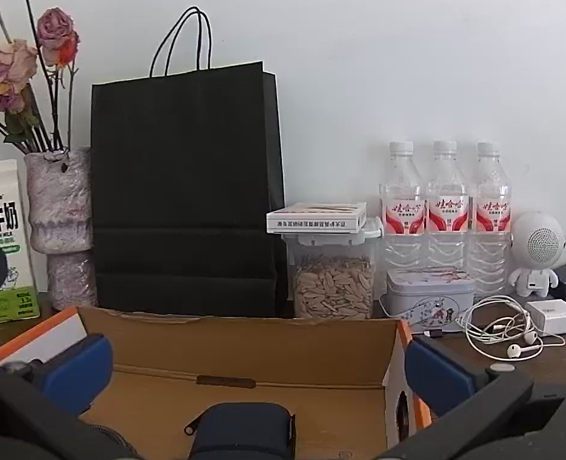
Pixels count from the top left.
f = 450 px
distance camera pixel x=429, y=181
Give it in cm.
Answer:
58.2 centimeters
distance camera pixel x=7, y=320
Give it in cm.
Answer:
56.0 centimeters
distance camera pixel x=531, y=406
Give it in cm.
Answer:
7.6 centimeters
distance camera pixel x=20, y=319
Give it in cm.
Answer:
56.9 centimeters
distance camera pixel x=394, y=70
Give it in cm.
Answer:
59.4 centimeters
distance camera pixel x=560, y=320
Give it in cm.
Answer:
45.6 centimeters
